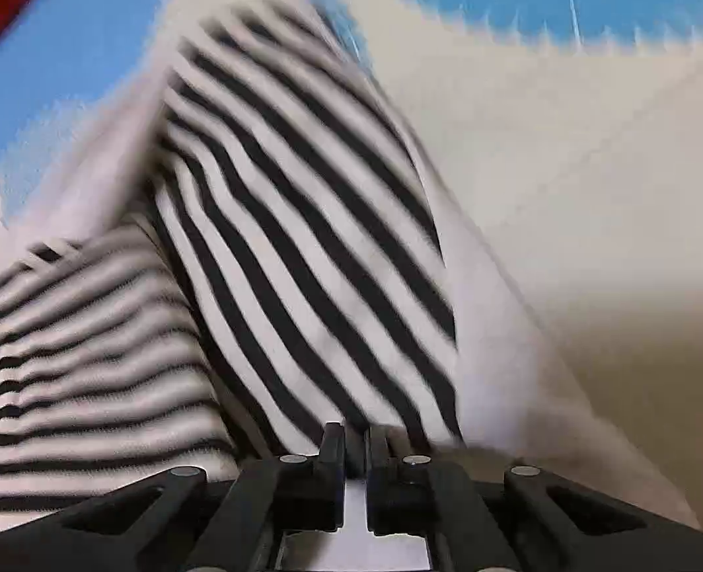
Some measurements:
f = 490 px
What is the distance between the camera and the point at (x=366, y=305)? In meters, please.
Around 0.172 m.
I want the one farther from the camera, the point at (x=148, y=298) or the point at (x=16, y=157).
The point at (x=16, y=157), by depth.
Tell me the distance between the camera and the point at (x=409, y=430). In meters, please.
Close to 0.155 m.
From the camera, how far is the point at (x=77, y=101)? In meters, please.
It's about 0.321 m away.
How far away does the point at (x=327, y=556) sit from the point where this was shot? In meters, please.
0.147 m.
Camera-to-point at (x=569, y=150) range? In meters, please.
Its depth is about 0.169 m.
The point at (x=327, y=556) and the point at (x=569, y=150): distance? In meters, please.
approx 0.169 m
